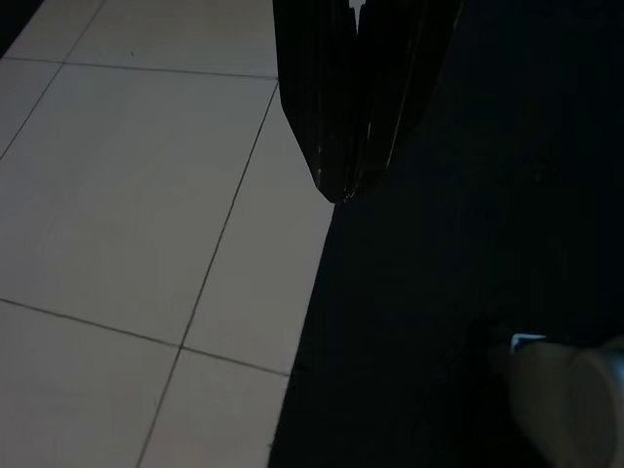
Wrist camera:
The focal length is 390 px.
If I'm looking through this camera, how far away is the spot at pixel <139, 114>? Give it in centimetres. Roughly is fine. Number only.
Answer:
85
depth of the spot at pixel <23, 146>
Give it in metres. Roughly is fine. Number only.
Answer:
0.86
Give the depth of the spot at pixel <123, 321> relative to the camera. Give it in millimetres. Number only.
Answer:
645
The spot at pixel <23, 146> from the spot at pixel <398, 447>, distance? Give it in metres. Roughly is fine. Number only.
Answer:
0.97
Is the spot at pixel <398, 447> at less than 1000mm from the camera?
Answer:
Yes
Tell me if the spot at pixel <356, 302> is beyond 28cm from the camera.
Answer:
Yes
